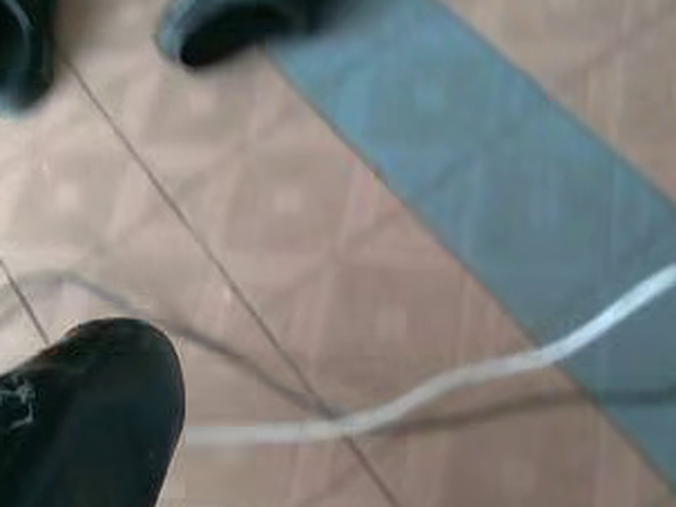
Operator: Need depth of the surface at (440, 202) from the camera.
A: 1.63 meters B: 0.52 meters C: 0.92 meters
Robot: C
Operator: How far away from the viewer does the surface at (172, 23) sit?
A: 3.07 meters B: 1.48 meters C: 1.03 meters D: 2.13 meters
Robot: C
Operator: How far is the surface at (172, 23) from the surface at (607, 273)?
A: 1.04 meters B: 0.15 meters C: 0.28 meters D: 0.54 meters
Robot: D
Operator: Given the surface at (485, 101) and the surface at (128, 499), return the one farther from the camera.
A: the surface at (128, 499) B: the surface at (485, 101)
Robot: B
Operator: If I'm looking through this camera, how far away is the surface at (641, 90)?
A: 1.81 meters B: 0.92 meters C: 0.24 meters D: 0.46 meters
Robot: B
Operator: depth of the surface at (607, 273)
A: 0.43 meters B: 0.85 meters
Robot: B
